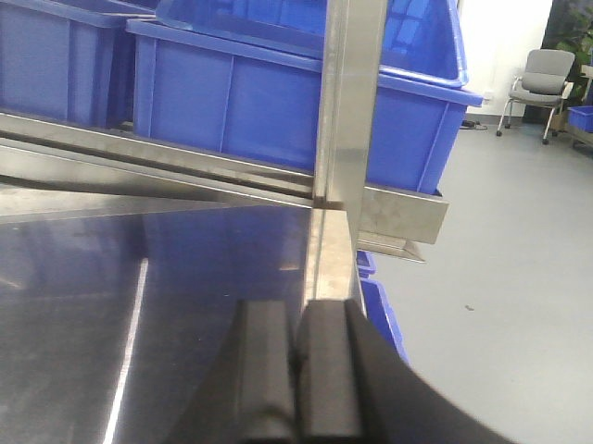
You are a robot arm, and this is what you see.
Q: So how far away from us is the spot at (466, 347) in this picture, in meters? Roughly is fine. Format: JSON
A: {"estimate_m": 1.53}
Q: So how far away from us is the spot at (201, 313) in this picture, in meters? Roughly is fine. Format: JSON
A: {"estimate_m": 0.36}
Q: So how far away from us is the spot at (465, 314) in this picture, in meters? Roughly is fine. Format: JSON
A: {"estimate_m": 1.71}
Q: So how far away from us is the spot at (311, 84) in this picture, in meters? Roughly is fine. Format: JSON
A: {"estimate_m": 0.60}
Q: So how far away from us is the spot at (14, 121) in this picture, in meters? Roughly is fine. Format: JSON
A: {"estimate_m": 0.60}
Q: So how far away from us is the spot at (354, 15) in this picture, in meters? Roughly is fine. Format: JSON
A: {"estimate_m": 0.51}
